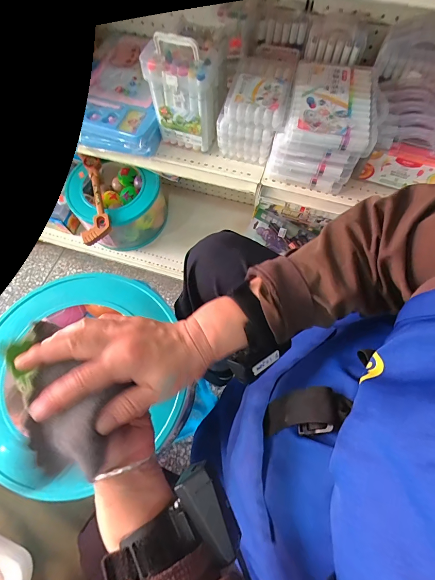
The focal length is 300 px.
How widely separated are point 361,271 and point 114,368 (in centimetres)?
23.5

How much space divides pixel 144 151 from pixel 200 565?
0.64m

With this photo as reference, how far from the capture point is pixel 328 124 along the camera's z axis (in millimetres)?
506

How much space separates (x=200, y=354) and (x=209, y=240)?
0.895 ft

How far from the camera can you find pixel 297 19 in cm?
62.7

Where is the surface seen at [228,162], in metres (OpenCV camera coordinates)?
(0.022, -0.267, 0.637)

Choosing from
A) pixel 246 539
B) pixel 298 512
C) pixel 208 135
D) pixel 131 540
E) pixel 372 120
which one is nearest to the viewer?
pixel 131 540

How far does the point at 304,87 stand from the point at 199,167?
24.1cm

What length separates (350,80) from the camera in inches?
22.30

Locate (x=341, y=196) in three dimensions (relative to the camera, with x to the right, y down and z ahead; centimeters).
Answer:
(23.7, -17.9, 58.2)

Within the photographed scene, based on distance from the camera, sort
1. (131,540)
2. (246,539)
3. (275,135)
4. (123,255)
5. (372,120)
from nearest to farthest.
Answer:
1. (131,540)
2. (246,539)
3. (372,120)
4. (275,135)
5. (123,255)

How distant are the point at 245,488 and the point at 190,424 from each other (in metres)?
0.48

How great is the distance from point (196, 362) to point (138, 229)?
86.9 cm

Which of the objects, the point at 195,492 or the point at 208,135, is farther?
the point at 208,135

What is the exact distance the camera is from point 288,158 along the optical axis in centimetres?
55.4

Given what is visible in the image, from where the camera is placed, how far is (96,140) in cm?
65.0

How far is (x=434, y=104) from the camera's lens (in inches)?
20.69

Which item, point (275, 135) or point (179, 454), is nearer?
point (275, 135)

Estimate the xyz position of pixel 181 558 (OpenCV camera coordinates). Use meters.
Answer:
(-0.026, 0.198, 0.224)

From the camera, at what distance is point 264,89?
1.822 feet

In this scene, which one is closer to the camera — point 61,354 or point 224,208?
point 61,354

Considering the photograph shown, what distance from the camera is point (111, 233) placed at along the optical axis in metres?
1.01

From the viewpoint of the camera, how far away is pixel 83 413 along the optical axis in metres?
0.23
